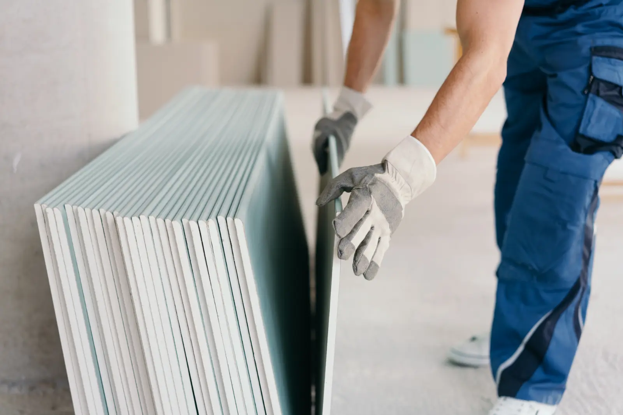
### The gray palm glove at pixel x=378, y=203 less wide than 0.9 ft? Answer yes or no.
Yes

